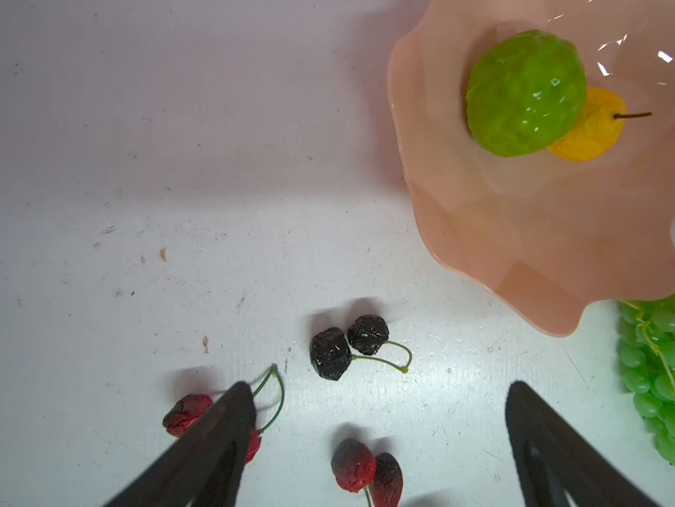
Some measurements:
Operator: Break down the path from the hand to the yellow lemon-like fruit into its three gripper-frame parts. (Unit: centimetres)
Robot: 15.4 cm to the right / 4.6 cm up / 15.6 cm forward
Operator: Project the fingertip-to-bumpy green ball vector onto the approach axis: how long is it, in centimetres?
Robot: 14.0 cm
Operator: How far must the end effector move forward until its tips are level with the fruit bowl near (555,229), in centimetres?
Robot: 15.9 cm
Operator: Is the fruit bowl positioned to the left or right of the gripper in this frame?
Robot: right
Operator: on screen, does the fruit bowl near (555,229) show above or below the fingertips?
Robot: above
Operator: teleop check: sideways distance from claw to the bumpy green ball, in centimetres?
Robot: 9.3 cm to the right
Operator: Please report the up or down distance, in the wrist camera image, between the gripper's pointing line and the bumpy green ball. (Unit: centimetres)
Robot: 7.5 cm up
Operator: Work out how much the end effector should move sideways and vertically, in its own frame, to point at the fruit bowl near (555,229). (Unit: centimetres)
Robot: 14.7 cm to the right / 2.6 cm down
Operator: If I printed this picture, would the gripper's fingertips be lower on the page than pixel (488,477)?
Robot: no
